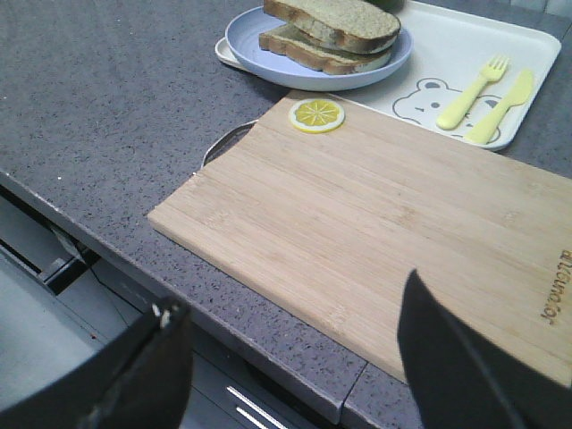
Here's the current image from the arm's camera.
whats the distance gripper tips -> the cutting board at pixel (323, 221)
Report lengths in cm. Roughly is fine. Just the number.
25

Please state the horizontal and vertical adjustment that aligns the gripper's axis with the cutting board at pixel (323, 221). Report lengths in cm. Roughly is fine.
3 to the right; 7 down

